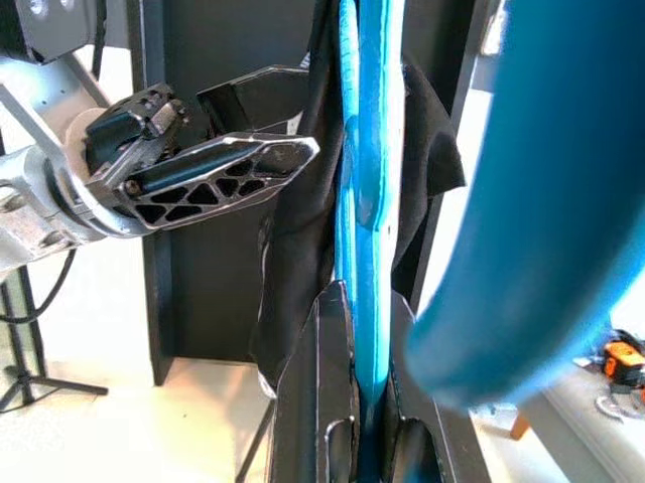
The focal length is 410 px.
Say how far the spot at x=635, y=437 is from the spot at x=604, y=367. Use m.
0.188 metres
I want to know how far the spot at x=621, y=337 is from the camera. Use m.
1.032 metres
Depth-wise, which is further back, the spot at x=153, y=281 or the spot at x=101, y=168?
the spot at x=153, y=281
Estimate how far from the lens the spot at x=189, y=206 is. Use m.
0.151 metres
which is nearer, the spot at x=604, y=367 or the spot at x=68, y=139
the spot at x=68, y=139
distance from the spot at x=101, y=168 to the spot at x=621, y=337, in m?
1.254 metres
